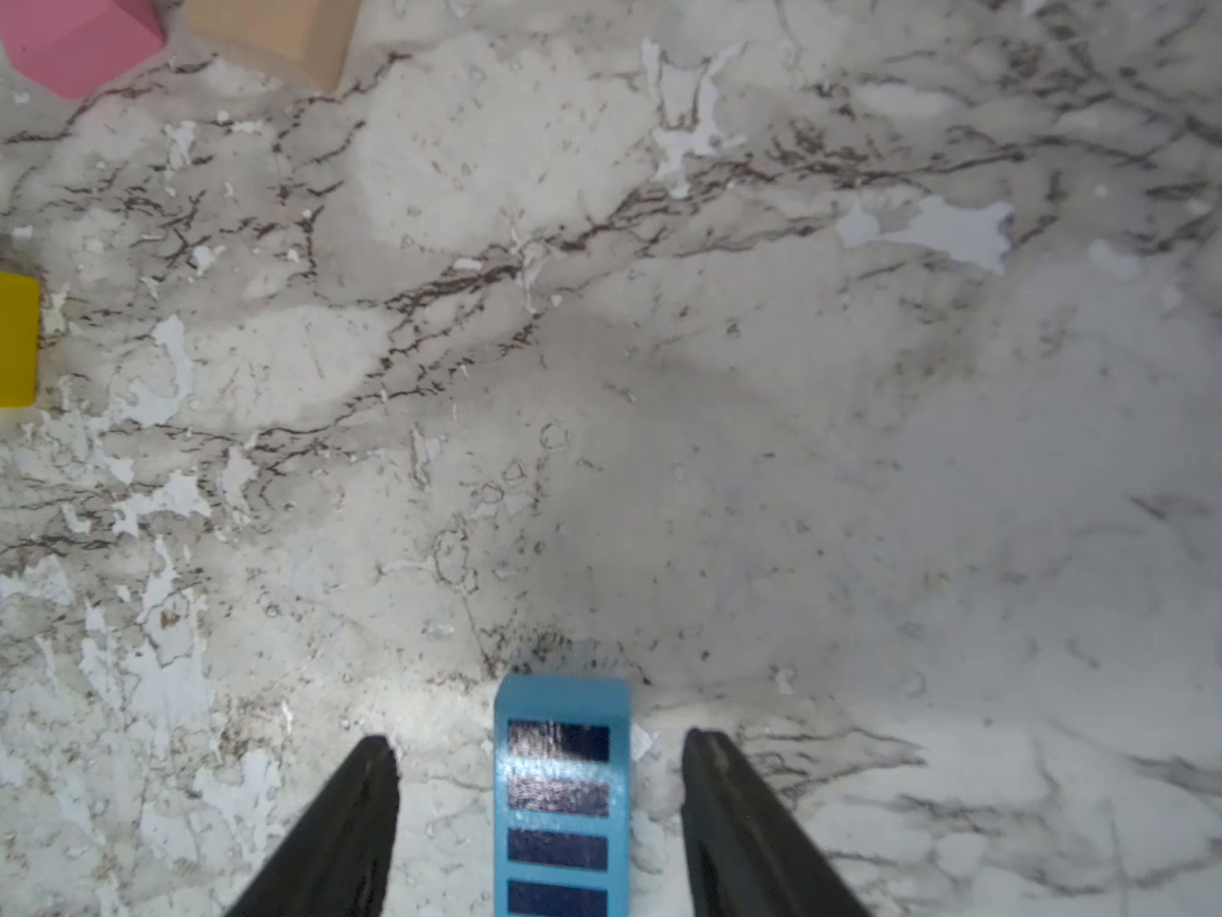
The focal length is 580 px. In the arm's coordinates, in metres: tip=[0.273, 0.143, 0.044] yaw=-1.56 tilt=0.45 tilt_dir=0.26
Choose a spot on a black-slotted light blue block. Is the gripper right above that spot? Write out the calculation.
Black-slotted light blue block: pixel (559, 824)
Going straight down, the gripper lands at: (541, 717)
Gap right in the image ≈ 0.004 m
Gap up in the image ≈ -0.020 m
Image right, in the arm's axes = (cos(yaw), sin(yaw)) = (cos(-1.56), sin(-1.56)) = (0.011, -1.000)
Image up, in the arm's axes = (-sin(yaw), cos(yaw)) = (1.000, 0.011)
Move = gap right * image right + gap up * image up = 0.004 * (0.011, -1.000) + (-0.020) * (1.000, 0.011) = (-0.020, -0.004) m
Target = tip + move = (0.273, 0.143) + (-0.020, -0.004) = (0.253, 0.139) m
Distance to move = sqrt((-0.020)^2 + (-0.004)^2) = 0.02040 m
Lined up (within 0.02 m)? 0.02040 >= 0.02, so no
